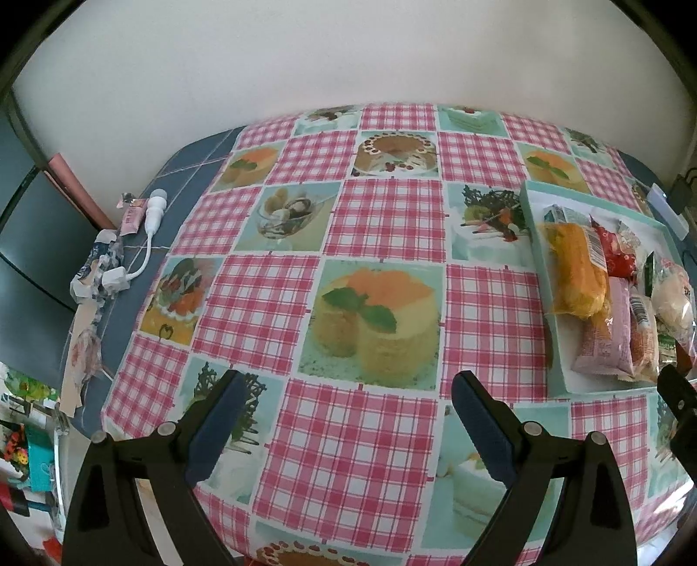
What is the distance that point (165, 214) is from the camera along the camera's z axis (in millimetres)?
388

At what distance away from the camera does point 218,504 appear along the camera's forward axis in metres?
0.161

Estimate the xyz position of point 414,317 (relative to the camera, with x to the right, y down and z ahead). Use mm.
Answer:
(55, 15, 215)

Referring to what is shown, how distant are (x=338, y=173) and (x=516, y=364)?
29.9 centimetres

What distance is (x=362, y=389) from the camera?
19.6 cm

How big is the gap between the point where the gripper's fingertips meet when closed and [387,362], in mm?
80

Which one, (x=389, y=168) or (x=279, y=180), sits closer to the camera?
(x=389, y=168)

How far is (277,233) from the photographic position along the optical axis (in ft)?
0.961

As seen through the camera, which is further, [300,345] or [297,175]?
[297,175]

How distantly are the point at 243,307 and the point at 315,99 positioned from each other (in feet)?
1.486

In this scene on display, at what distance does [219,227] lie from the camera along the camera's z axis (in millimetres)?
325

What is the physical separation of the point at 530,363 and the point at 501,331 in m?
0.038

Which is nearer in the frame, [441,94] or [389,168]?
[389,168]

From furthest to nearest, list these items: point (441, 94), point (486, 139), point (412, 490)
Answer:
point (441, 94) → point (486, 139) → point (412, 490)

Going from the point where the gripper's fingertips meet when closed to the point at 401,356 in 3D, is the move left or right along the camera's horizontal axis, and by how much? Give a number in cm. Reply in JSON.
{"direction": "right", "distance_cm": 4.3}

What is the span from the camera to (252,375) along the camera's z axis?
8.58 inches

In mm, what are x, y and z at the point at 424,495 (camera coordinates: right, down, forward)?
(55, 139, 146)

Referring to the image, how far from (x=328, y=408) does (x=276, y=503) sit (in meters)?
0.092

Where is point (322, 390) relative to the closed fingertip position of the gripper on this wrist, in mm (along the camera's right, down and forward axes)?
(-19, 37, 71)

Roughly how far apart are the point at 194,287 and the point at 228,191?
172 mm

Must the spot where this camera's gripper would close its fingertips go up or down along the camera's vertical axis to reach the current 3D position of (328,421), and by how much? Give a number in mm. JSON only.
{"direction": "down", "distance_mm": 58}

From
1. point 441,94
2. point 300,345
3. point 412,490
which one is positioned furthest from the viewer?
point 441,94

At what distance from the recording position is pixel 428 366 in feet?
0.639

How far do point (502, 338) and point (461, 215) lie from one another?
135 mm

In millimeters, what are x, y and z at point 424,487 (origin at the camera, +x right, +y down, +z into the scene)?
(54, 133, 149)

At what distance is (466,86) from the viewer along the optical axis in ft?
1.096

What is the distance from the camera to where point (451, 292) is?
0.218 m
